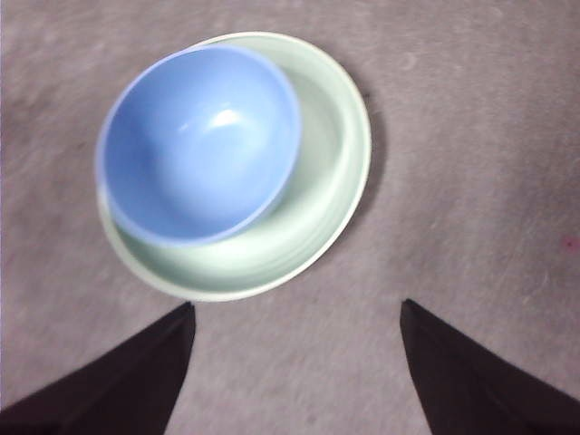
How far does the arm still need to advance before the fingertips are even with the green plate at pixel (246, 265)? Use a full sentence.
Counting only the direction the gripper points, the green plate at pixel (246, 265) is ahead of the jaw tips by 155 mm.

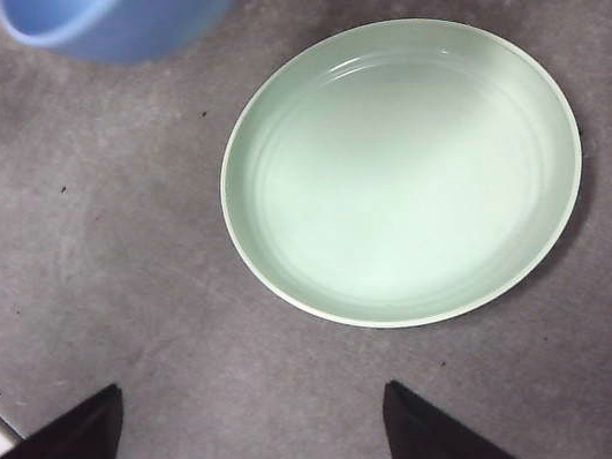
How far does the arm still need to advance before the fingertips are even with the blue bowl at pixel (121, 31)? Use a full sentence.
Counting only the direction the gripper points, the blue bowl at pixel (121, 31) is ahead of the jaw tips by 143 mm.

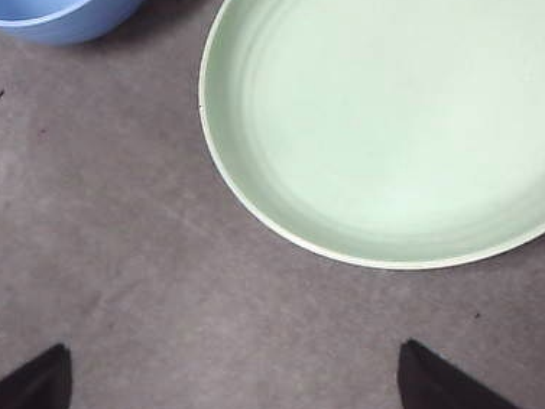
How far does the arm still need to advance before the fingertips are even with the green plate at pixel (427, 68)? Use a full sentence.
Counting only the direction the gripper points, the green plate at pixel (427, 68) is ahead of the jaw tips by 220 mm.

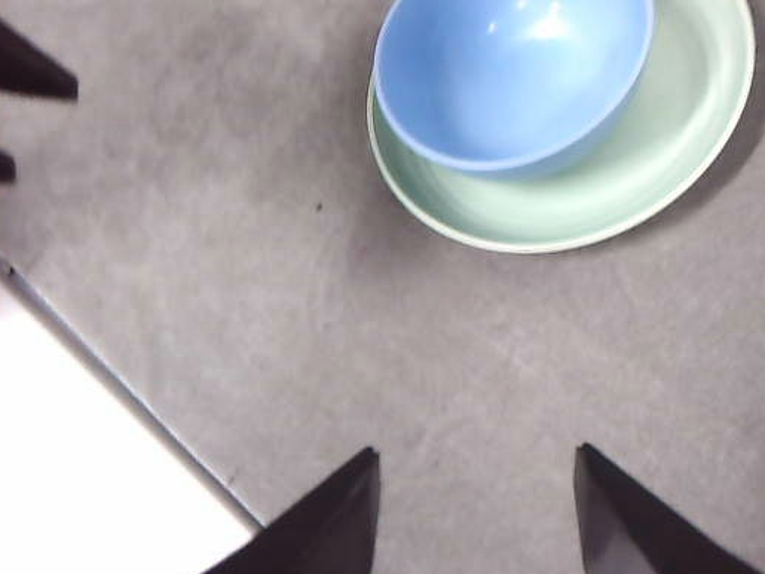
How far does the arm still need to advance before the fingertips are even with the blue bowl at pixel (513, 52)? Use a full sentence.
Counting only the direction the gripper points, the blue bowl at pixel (513, 52) is ahead of the jaw tips by 292 mm.

